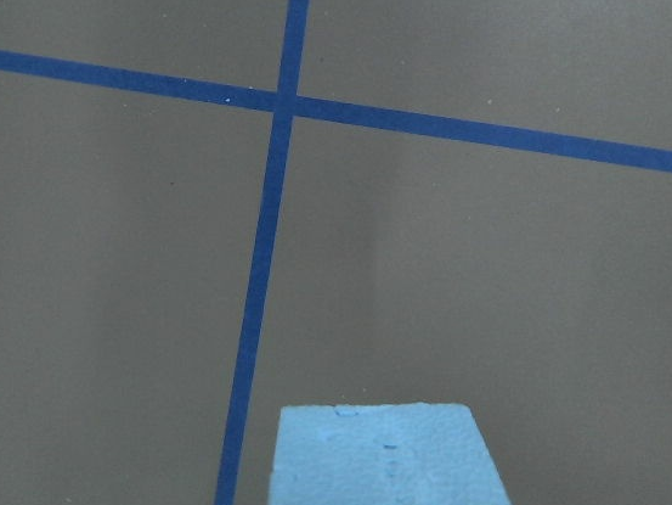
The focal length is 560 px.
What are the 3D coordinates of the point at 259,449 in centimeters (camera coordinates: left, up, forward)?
(4.0, -10.3, 29.6)

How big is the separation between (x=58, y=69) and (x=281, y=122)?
11.8cm

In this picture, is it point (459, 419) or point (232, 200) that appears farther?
point (232, 200)

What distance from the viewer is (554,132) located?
26.9 cm

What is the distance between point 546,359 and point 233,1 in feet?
0.771

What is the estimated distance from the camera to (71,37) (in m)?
0.282

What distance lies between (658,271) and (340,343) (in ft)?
0.519

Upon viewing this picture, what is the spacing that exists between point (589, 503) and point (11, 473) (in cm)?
30.6

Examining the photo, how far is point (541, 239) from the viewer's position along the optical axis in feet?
0.899

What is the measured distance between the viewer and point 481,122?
0.889ft

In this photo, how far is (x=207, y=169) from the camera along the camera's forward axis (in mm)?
283

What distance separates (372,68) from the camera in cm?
27.2

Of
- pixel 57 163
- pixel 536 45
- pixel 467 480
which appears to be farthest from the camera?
pixel 57 163

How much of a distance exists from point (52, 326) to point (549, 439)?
26.3 centimetres

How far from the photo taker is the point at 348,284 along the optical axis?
0.283m

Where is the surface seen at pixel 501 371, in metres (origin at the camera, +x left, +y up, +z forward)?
(-0.083, -0.059, 0.282)

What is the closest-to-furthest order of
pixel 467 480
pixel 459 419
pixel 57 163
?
1. pixel 467 480
2. pixel 459 419
3. pixel 57 163

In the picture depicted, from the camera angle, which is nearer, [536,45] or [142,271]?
[536,45]

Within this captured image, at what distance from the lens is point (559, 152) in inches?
10.61

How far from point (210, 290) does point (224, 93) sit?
0.100 meters

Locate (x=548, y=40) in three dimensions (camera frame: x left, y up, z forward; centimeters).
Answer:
(-10.1, 10.1, 26.5)

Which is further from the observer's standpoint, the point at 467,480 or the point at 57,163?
the point at 57,163

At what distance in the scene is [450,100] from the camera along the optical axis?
0.271 metres
